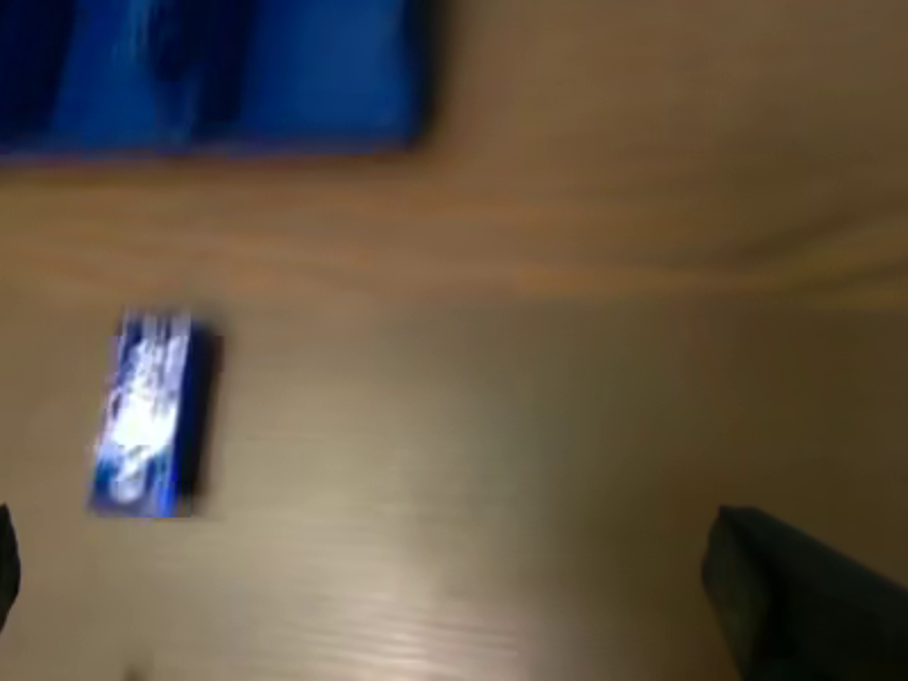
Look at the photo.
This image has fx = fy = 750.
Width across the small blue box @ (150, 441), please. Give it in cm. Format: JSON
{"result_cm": 3.6}
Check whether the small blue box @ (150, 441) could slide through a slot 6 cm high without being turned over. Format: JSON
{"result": true}
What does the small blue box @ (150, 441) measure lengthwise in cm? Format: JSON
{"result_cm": 7.7}
